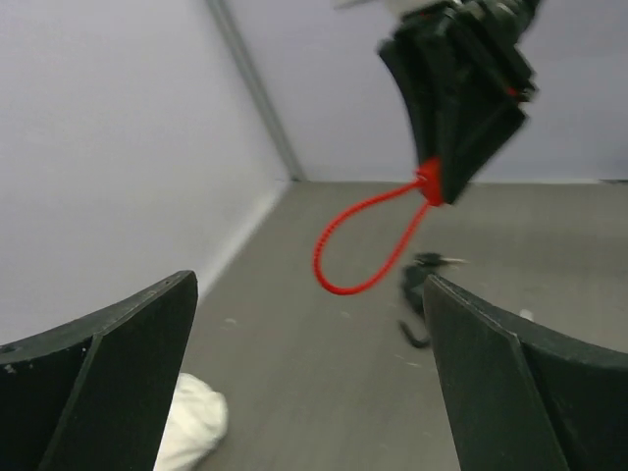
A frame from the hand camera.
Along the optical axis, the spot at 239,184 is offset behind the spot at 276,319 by 20.9 cm.
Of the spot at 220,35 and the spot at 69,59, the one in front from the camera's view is the spot at 69,59.
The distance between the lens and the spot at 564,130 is 63.4 cm.
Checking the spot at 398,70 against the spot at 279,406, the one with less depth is the spot at 398,70.
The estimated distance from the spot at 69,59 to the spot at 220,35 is 31.6 cm.
